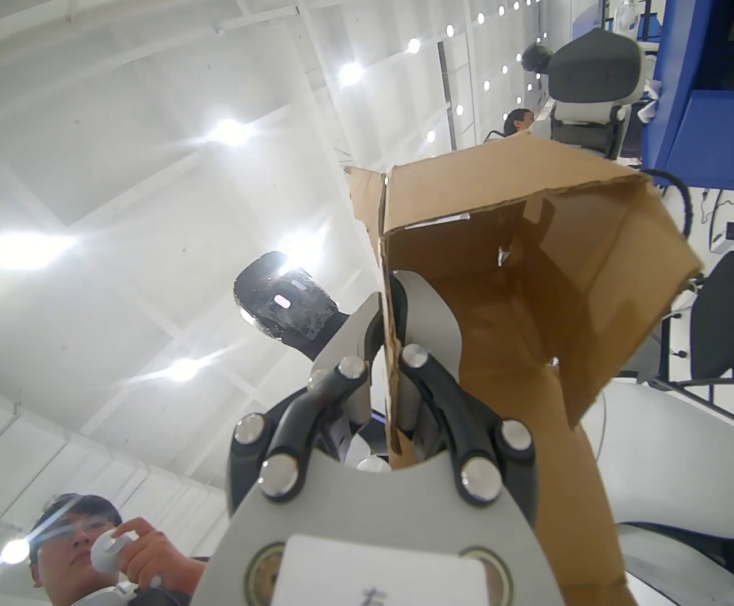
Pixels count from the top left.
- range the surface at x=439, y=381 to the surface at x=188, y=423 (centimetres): 531
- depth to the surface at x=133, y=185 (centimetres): 305
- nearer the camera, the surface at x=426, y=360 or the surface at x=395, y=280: surface at x=426, y=360
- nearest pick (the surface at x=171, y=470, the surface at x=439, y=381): surface at x=439, y=381
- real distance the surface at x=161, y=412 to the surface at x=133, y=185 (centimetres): 317
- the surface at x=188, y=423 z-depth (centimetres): 403
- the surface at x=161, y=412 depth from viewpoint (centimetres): 383
